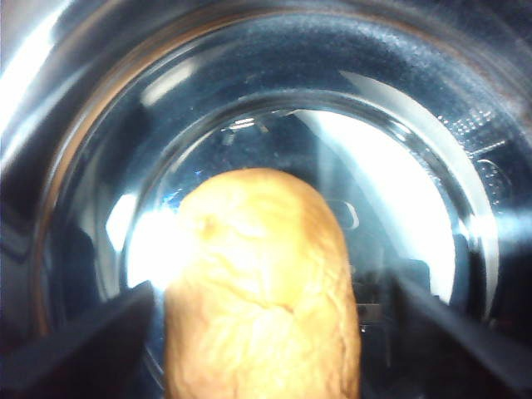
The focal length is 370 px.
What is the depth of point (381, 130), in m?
0.14
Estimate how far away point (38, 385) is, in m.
0.07
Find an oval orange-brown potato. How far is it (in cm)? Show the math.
Pixel: (263, 323)
Edges: (170, 283), (351, 283)
Span in pixels = 351 - 170 = 181 px
True span: about 4.3 cm
Distance = focal length * true span / span in pixels = 370 * 4.3 / 181 = 8.8 cm
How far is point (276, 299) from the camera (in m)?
0.08
